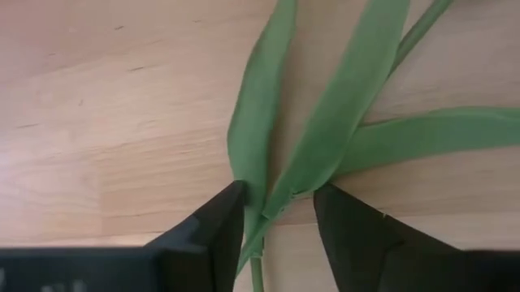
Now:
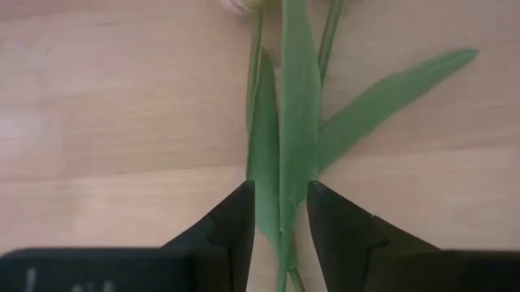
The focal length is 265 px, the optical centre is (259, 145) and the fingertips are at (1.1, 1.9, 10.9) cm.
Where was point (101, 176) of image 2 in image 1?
[138, 233]
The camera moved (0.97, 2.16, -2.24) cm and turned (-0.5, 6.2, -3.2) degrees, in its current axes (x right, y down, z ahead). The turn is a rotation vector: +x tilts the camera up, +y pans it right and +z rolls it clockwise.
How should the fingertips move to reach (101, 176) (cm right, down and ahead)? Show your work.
Same point in image 1: (138, 233)
Lens distortion: small
Corrected for the turn = (138, 233) rotated by (0.5, -6.2, 3.2) degrees = (97, 227)
Disparity in y = 227 - 176 = 51 px
Pixels from centre = 227 - 145 = 82 px
Depth = (focal length * move down - pixels from centre * move ahead) / disparity = (265 * 2.16 - 82 * (-2.24)) / 51 = (572.4 - (-183.68)) / 51 = 756.08 / 51 = 14.8 cm
Right of the camera = (x - centre x) * depth / focal length = (101 - 259) * 14.8 / 265 = -8.8 cm
Down from the camera = (y - centre y) * depth / focal length = (176 - 145) * 14.8 / 265 = 1.7 cm
Offset = (right, down, depth) - fingertips = (-8.8, 1.7, 14.8) - (1.1, 1.9, 10.9) = (-9.9, -0.2, 3.9) cm
If I closed now, would that point be between the fingertips? no
